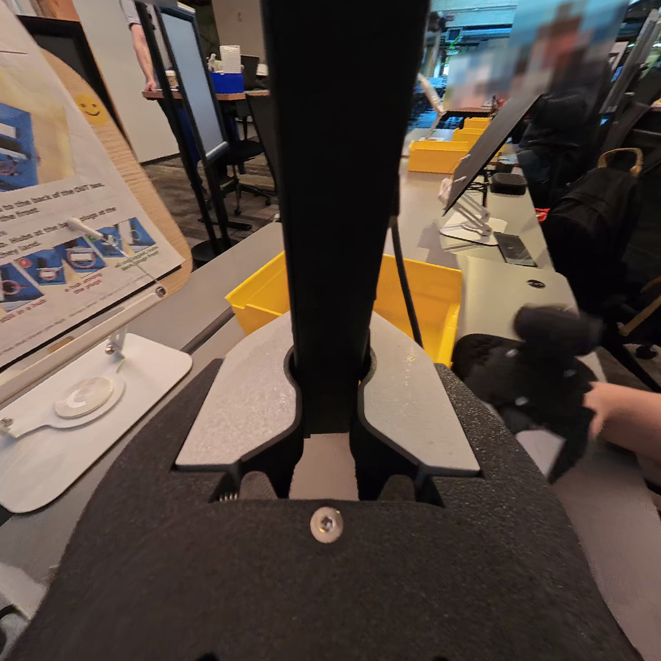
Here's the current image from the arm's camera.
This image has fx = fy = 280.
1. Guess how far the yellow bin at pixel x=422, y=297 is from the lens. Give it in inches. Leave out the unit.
18.3
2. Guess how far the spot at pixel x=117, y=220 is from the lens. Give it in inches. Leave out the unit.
11.3
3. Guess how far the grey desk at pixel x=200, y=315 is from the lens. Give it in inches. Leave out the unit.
19.6
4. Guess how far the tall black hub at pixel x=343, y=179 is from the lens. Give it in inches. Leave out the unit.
1.8
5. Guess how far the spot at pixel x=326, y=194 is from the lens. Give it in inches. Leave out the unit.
1.9
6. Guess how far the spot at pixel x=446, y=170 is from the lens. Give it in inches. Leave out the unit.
54.1
